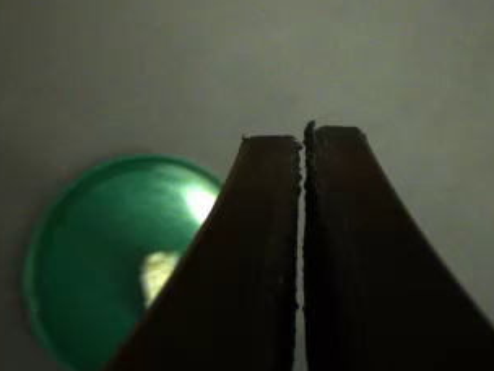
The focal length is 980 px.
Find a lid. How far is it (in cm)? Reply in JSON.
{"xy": [106, 253], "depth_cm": 30.6}
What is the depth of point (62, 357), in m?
0.297
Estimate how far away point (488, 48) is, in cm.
32.3
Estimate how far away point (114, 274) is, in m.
0.306
